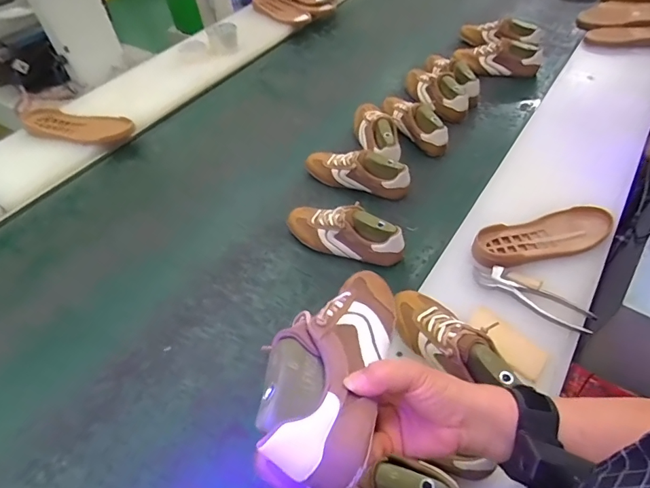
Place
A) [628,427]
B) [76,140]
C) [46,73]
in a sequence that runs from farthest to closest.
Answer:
[46,73] > [76,140] > [628,427]

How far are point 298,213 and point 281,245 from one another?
75mm

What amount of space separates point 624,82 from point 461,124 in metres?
0.49

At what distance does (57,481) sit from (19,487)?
0.165ft

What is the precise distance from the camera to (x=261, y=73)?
1419 mm

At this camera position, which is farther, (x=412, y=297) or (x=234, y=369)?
(x=234, y=369)

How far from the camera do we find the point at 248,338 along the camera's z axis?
0.76 m

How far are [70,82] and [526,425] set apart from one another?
149.5cm

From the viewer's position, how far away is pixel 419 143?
1043 millimetres

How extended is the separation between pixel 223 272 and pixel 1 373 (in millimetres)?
383

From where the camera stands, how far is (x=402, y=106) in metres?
1.10

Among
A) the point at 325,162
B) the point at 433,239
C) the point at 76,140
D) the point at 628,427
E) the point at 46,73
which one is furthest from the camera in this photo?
the point at 46,73

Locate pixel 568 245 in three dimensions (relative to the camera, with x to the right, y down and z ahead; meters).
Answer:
(0.426, 0.003, 0.750)

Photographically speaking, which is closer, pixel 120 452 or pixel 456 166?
pixel 120 452

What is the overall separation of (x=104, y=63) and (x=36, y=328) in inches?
33.38

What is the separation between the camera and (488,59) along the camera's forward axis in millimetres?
1264

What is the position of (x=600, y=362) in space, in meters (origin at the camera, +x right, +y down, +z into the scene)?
(0.540, 0.232, 0.837)

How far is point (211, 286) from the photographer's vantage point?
33.22 inches

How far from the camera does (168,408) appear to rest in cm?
69.4

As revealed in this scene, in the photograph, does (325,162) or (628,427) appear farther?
(325,162)

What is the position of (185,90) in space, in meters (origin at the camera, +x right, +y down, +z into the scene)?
(-0.406, -0.449, 1.320)

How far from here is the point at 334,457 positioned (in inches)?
12.36

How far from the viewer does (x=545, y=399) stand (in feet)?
1.18
